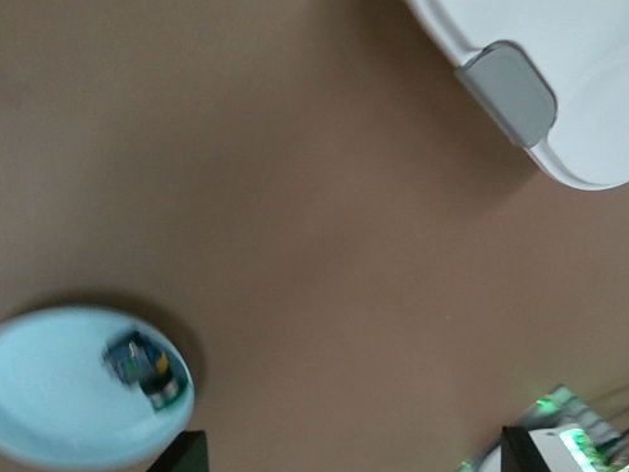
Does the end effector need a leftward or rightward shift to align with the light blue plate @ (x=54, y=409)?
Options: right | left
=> left
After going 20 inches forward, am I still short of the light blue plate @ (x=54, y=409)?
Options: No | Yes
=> No
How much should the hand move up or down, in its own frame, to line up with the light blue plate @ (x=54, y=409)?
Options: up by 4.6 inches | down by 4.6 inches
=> down by 4.6 inches
